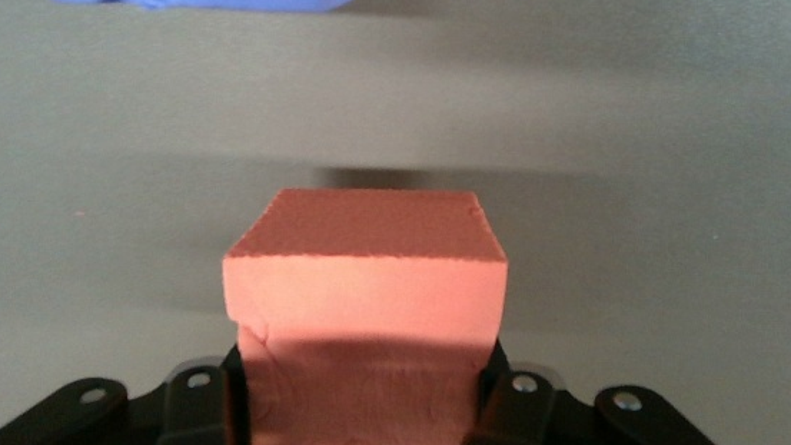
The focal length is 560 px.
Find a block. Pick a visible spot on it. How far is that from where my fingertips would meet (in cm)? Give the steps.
Where the fingertips would meet: pixel (374, 353), depth ~ 16.4 cm
Block: pixel (365, 294), depth ~ 12.1 cm
Ahead = object depth - fingertip depth = 12.1 - 16.4 = -4.3 cm
Right of the fingertips ~ 0.1 cm
Down from the fingertips ~ -2.9 cm
Total distance = sqrt(ahead**2 + right**2 + down**2) = sqrt((-4.3)**2 + 0.1**2 + (-2.9)**2) = 5.2 cm
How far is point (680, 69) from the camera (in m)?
0.181
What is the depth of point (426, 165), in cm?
19.5
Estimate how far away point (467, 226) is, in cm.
14.5
